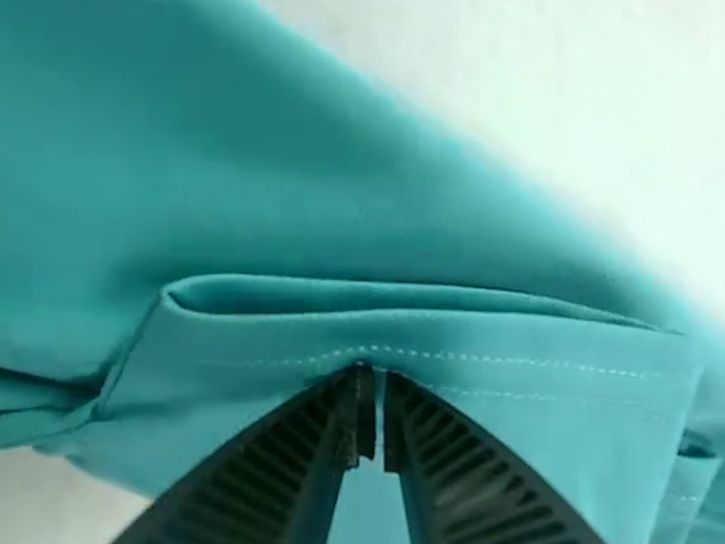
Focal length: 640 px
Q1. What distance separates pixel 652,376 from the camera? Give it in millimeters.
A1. 147mm.

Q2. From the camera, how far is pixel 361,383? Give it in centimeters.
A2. 12.6cm.

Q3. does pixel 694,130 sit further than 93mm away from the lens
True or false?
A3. True.

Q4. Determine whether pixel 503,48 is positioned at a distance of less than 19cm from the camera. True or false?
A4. True.

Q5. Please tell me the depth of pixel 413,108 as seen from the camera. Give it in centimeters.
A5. 14.8cm.

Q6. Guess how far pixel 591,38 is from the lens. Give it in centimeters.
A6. 14.4cm.

